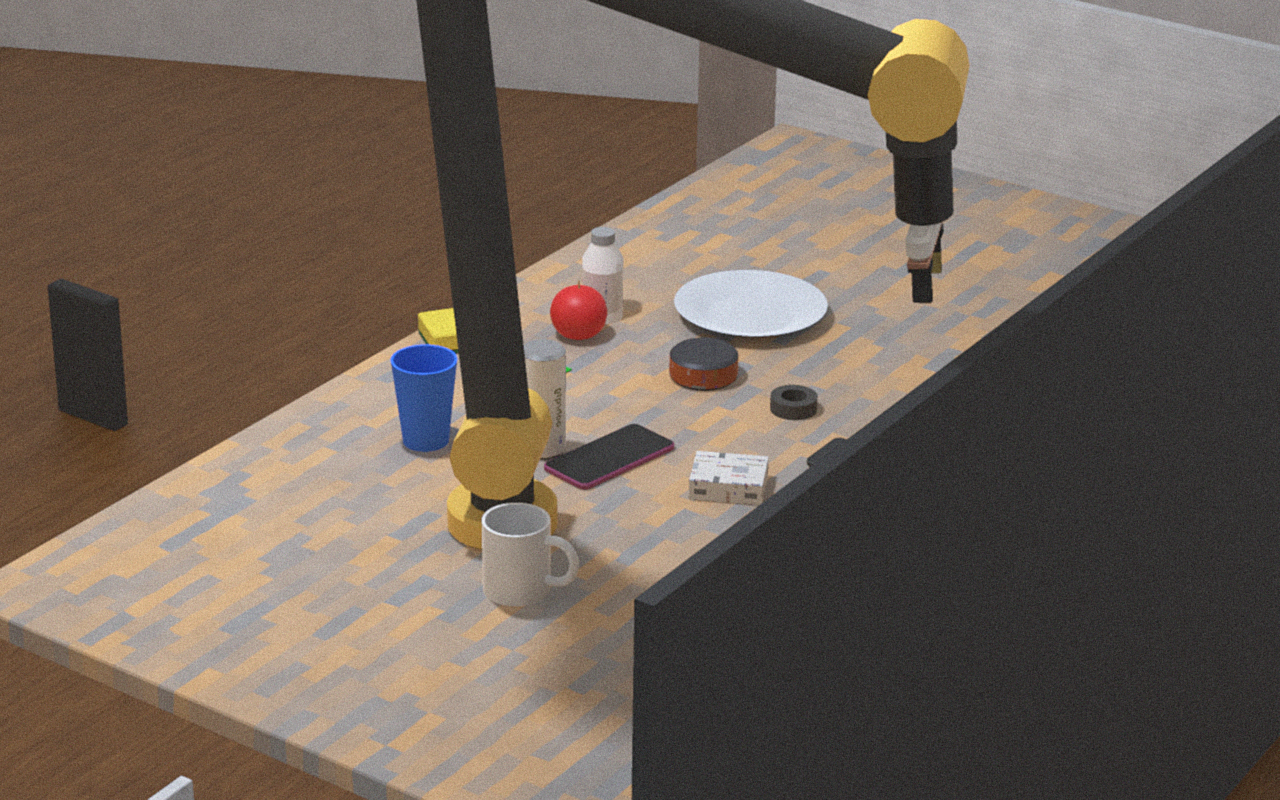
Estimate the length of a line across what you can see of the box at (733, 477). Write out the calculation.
Actual size ≈ 8.5 cm
Opposite edges: (691, 475), (766, 480)
Size in the image = √((766 − 691)² + (480 − 475)²) = 75 px
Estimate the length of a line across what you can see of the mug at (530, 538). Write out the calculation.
Actual size ≈ 10.8 cm
Opposite edges: (530, 504), (530, 603)
Size in the image = 603 − 504 = 99 px
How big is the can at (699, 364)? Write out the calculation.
Actual size ≈ 8.3 cm
Opposite edges: (669, 364), (737, 364)
Size in the image = 737 − 669 = 68 px
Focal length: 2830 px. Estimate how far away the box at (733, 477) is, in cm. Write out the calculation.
Depth = focal length × actual size / size in the image = 2830 × 8.5 / 75 = 320.7 cm
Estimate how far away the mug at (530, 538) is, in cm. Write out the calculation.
Depth = focal length × actual size / size in the image = 2830 × 10.8 / 99 = 308.7 cm
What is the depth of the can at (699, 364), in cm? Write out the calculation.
Depth = focal length × actual size / size in the image = 2830 × 8.3 / 68 = 345.4 cm
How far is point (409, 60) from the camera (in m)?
6.37
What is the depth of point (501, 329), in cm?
302.0
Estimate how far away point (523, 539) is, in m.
2.98
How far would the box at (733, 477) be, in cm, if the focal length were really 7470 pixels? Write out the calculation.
Depth = focal length × actual size / size in the image = 7470 × 8.5 / 75 = 846.6 cm
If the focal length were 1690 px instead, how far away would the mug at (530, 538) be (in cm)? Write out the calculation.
Depth = focal length × actual size / size in the image = 1690 × 10.8 / 99 = 184.4 cm
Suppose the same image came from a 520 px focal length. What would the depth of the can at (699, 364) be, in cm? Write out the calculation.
Depth = focal length × actual size / size in the image = 520 × 8.3 / 68 = 63.5 cm
